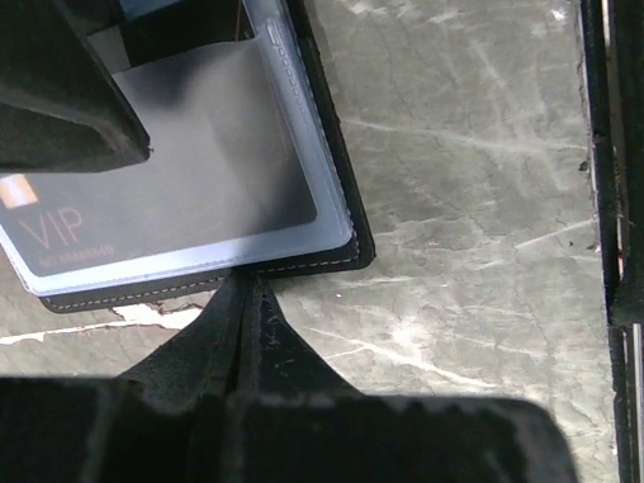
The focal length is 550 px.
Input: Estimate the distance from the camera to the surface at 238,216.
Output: around 130 millimetres
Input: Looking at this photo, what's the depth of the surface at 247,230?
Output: around 132 millimetres
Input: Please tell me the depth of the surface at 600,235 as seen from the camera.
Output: around 131 millimetres
